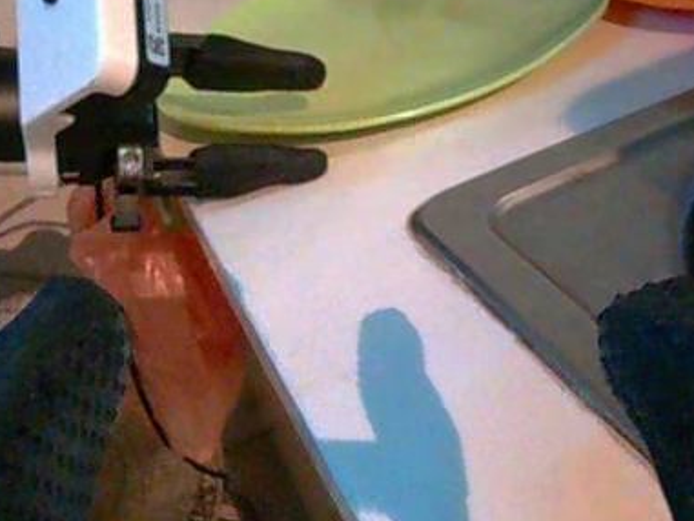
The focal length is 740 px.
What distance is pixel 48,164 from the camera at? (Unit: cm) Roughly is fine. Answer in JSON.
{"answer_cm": 25}
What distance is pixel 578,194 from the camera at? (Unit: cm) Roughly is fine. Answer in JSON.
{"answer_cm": 25}
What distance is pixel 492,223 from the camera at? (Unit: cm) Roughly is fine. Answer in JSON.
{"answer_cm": 25}
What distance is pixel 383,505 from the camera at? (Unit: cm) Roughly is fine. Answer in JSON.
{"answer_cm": 18}
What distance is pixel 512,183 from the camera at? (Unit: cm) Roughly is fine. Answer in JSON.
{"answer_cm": 26}
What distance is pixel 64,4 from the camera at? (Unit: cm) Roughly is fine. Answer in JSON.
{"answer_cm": 21}
